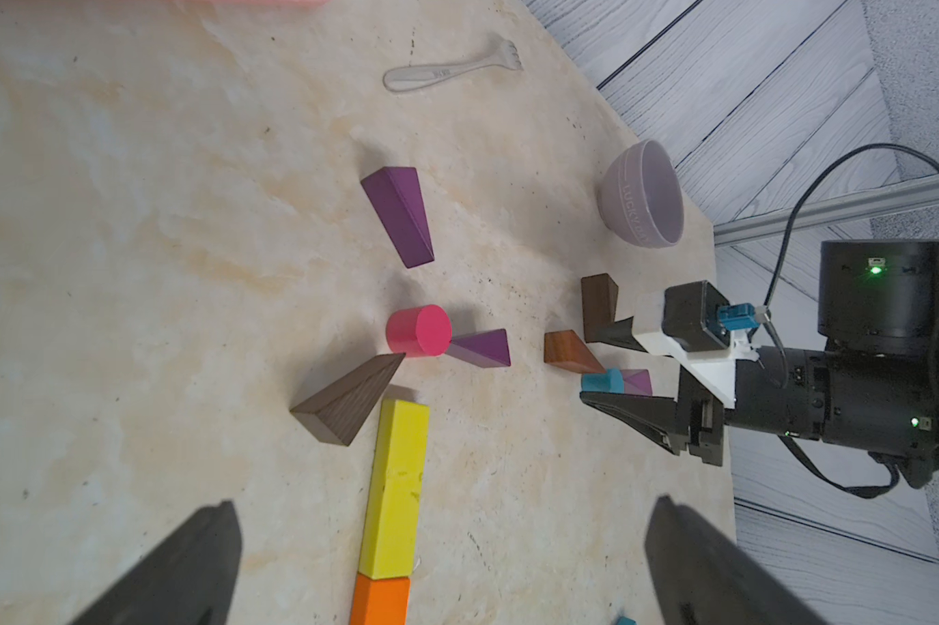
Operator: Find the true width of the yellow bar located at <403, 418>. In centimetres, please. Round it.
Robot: 3 centimetres
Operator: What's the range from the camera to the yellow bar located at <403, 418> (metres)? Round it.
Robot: 0.28 metres
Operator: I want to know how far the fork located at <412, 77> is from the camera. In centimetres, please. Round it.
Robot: 35 centimetres
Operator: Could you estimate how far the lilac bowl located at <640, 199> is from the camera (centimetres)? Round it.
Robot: 47 centimetres
